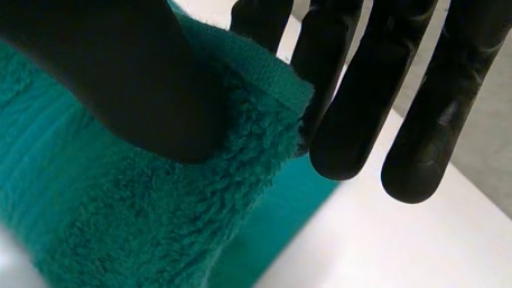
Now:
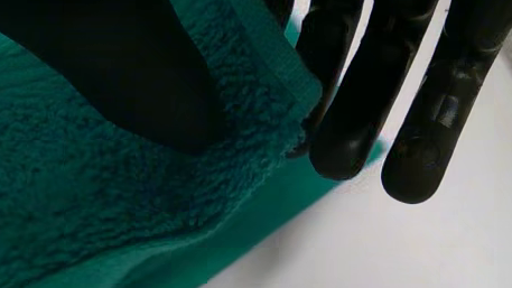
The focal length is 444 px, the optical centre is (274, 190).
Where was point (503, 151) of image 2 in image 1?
[439, 205]
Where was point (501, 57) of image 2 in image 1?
hidden
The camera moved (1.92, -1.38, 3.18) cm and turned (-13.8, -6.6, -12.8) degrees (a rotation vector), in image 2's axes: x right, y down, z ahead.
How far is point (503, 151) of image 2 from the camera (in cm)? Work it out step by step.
Same point in image 1: (439, 205)
Lens distortion: small
Without the rotation = (439, 205) rotated by (13.8, 6.6, 12.8) degrees = (506, 141)
Shift in y = 141 - 151 = -10 px
Pixels from centre = 141 - 190 = -49 px
Depth = (focal length * move down - pixels from centre * move ahead) / shift = (444 * (-1.38) - (-49) * 3.18) / (-10) = (-612.72 - (-155.82)) / (-10) = -456.9 / (-10) = 45.7 cm
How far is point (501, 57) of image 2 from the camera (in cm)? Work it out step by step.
Same point in image 1: hidden, so can't triangulate
Depth: about 55.2 cm
